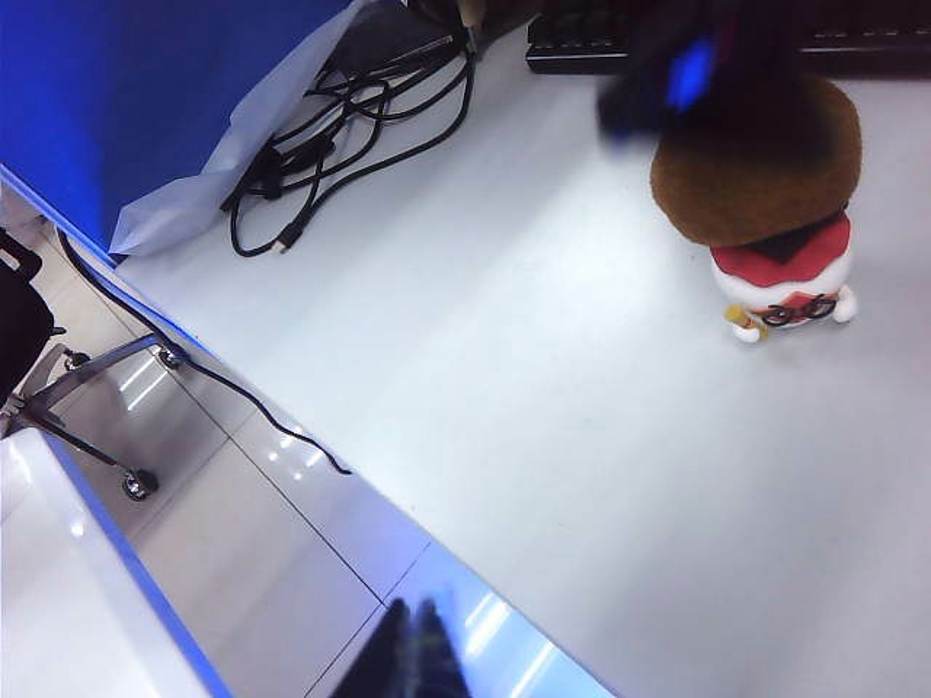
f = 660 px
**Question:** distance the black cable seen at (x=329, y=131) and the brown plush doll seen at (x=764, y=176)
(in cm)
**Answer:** Around 40.5 cm

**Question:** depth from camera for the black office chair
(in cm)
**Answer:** Around 122.9 cm

